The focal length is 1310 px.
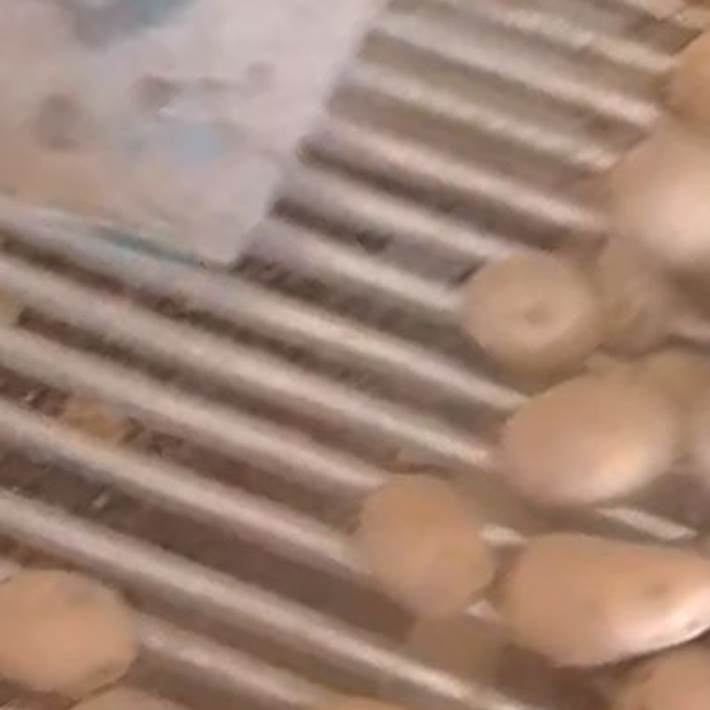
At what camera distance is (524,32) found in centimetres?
70.7

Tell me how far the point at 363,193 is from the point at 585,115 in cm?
13.9

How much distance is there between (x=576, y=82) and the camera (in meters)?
0.713

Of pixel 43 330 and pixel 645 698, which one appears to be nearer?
pixel 645 698

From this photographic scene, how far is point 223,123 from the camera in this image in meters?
0.544

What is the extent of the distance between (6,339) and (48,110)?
0.490 feet

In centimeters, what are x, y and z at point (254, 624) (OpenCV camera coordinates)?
(-4.5, 12.1, 58.0)

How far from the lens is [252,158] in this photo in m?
0.555

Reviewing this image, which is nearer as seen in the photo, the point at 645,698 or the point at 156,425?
the point at 645,698

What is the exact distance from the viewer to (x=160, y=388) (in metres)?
0.624

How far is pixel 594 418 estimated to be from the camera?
0.582 meters

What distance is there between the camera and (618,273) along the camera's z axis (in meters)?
0.610

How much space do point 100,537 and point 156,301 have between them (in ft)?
0.387

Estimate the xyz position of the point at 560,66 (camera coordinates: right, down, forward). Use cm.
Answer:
(10.7, -14.9, 71.1)

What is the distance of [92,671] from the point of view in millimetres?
529

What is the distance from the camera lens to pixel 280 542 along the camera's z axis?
60.1cm

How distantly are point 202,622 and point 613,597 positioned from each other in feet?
0.592

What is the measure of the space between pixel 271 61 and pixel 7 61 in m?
0.105

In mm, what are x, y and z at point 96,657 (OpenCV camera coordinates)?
(-107, 126, 531)

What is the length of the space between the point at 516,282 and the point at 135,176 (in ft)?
0.589
